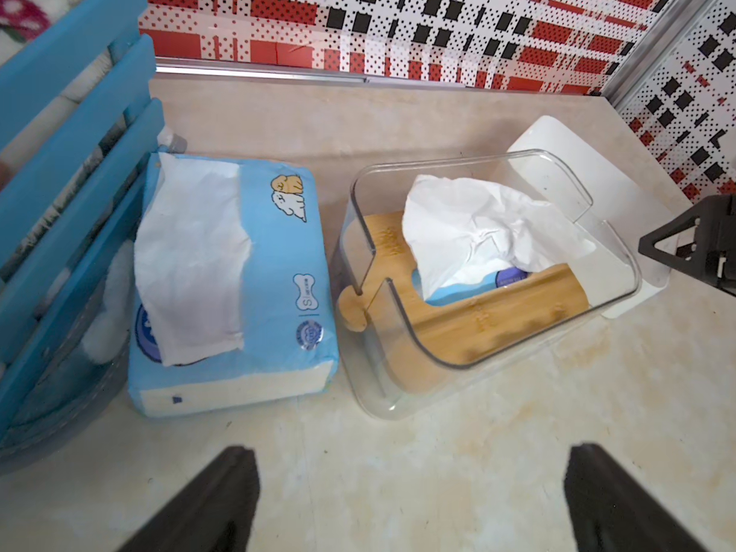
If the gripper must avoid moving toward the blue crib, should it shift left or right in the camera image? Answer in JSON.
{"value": "right"}
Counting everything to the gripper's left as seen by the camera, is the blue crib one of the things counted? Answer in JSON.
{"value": "yes"}
